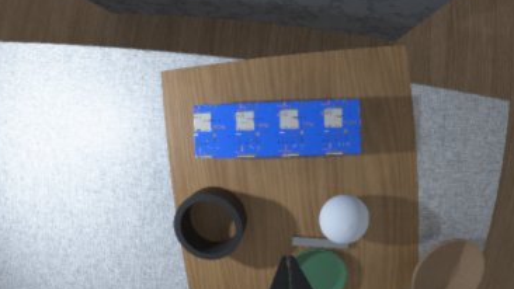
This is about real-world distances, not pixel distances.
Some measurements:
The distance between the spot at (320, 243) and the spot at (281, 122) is 0.187 m.
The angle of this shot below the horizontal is 82 degrees.
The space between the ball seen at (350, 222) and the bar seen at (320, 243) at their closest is 0.014 m.
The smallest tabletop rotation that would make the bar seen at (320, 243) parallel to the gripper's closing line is 5 degrees.
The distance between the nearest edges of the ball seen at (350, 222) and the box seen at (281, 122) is 0.057 m.
